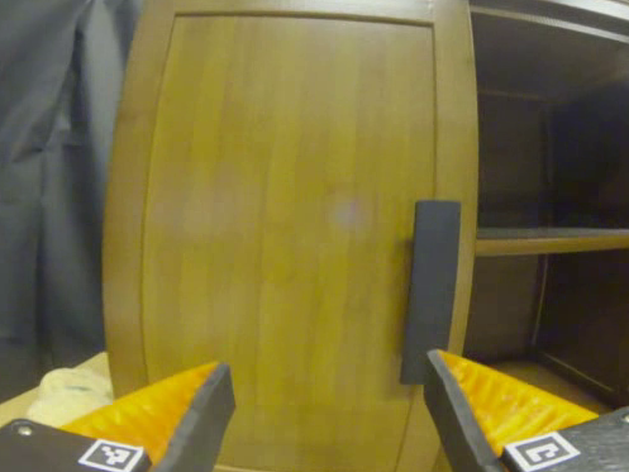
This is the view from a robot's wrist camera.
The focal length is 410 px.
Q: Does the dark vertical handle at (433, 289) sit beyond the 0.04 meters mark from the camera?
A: yes
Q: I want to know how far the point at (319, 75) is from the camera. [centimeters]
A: About 10 centimeters from the camera.
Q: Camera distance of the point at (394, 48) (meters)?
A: Depth: 0.10 meters.
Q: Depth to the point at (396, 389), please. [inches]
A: The camera is 4 inches from the point at (396, 389).
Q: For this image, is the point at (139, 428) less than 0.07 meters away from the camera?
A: no
